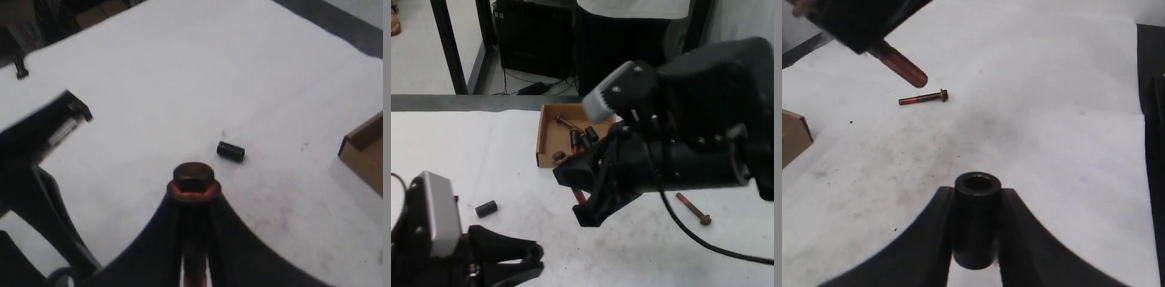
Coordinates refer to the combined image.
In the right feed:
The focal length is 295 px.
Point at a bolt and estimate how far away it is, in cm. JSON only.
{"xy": [901, 61], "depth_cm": 14.8}
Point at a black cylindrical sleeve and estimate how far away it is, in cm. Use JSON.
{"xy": [976, 221], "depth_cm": 10.6}
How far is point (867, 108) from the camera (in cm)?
44.0
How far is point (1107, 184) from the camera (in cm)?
32.2
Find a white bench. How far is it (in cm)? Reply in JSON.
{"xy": [1051, 119], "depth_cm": 40.7}
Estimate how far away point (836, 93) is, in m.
0.473
